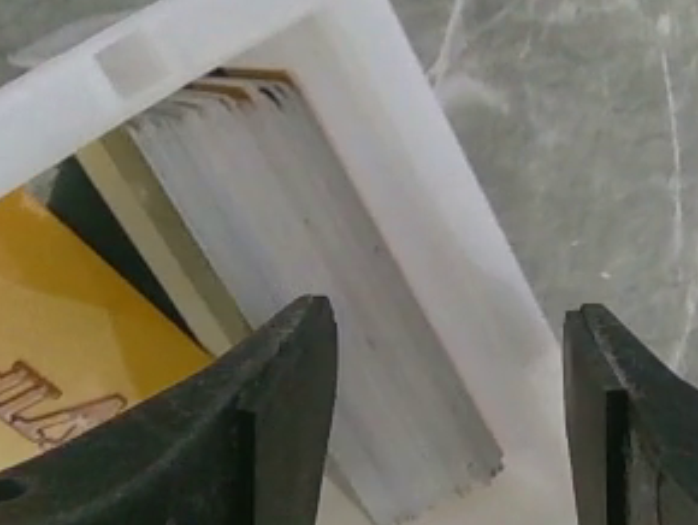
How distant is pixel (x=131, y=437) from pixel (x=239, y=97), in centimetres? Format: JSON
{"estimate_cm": 6.8}
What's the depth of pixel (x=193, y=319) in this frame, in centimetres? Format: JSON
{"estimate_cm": 19.4}
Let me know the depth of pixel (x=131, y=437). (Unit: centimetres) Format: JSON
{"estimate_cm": 9.6}
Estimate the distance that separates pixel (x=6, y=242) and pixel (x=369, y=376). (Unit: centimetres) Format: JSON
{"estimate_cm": 6.9}
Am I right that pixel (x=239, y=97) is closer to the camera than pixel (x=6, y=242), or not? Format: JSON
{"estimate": true}
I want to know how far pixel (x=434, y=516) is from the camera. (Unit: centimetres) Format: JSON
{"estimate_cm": 18.0}
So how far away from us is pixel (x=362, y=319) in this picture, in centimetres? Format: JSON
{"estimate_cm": 16.4}
